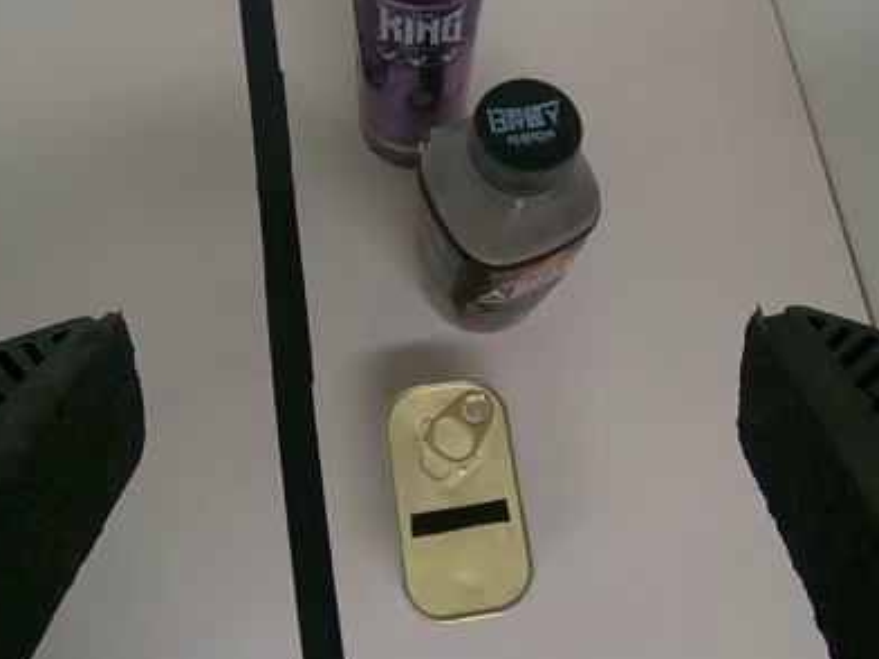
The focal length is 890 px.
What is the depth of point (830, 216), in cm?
50.5
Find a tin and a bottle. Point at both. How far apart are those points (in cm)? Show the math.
Tin: at (465, 550), depth ≈ 37.6 cm
Bottle: at (510, 211), depth ≈ 33.1 cm
Gap in the image plane ≈ 14.2 cm
Depth gap = 37.6 - 33.1 = 4.5 cm
Total distance = √(gap in the image plane² + depth gap²) = √(14.2² + 4.5²) = 14.9 cm
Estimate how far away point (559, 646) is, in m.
0.410
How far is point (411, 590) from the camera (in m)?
0.368
